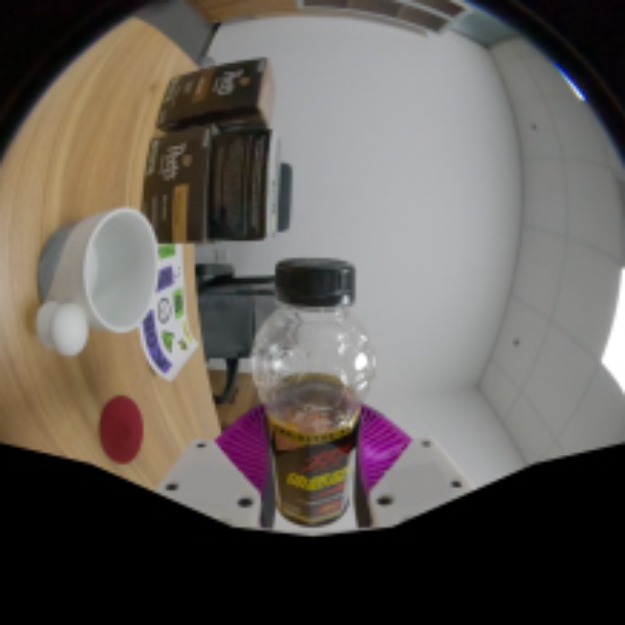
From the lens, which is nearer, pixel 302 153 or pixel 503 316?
pixel 302 153

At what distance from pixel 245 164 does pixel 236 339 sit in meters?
0.949

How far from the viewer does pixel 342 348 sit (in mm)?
97

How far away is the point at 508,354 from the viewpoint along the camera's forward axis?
1564mm

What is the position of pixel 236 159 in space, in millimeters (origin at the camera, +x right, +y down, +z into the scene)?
(-85, -170, 231)

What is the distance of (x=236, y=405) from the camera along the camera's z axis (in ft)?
3.761

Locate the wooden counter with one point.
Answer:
(78, 161)

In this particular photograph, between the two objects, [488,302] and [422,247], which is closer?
[422,247]

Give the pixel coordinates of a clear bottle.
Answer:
(313, 391)

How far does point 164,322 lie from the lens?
0.334 m

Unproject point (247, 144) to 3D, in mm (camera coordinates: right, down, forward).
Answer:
(-72, -186, 226)

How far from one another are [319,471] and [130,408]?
26.6 cm

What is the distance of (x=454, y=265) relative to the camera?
1.518 meters

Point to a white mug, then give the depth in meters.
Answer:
(107, 270), 0.166 meters

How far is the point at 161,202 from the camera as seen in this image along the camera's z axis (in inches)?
9.37

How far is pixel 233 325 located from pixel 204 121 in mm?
919

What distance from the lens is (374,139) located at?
1219 mm

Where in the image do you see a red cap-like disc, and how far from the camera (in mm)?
(121, 425), 207 mm

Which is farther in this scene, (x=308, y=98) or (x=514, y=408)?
(x=514, y=408)

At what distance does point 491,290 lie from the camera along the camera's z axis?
5.203ft

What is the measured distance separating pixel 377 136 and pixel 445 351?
64.52 inches
